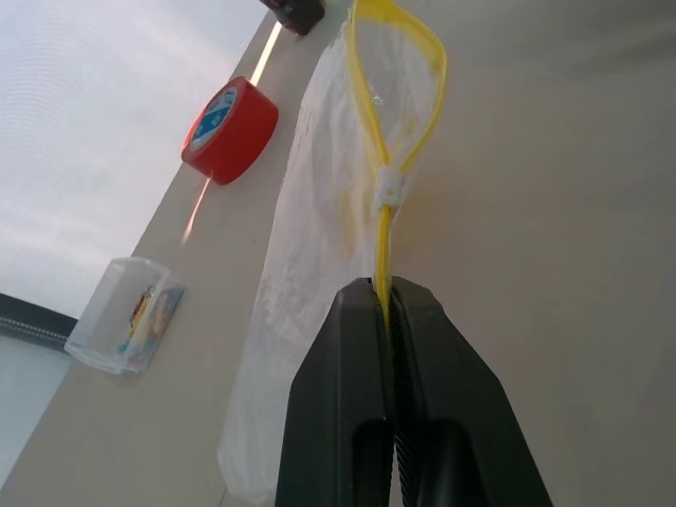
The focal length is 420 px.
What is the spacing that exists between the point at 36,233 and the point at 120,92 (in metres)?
0.263

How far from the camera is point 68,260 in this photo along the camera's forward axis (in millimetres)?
665

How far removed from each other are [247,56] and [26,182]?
1.261ft

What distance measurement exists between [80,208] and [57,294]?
143 millimetres

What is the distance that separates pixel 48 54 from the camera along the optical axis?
0.618 metres

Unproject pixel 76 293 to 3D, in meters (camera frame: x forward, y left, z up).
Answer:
(0.678, 0.429, -0.058)

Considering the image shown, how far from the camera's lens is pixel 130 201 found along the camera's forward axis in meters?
0.702

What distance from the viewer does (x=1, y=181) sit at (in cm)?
60.8

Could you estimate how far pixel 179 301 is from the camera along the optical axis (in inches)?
14.83

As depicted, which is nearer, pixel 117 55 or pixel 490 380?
pixel 490 380

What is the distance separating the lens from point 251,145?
1.344 feet

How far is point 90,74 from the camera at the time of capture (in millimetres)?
651

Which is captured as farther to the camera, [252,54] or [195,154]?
[252,54]

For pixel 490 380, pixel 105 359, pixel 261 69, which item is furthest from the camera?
pixel 261 69

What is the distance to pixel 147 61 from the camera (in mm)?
695

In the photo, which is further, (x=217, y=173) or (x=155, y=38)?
(x=155, y=38)

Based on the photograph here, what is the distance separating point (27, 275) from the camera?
2.102 feet

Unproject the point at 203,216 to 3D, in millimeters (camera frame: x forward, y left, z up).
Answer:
(442, 143, 44)

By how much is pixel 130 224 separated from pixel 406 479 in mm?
741

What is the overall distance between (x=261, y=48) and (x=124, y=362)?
466 mm

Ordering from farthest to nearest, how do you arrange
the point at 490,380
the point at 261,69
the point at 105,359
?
the point at 261,69 > the point at 105,359 > the point at 490,380

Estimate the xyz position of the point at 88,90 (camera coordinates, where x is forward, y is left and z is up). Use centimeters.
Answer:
(65.1, 39.6, 26.6)

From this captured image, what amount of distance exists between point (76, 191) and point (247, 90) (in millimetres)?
413
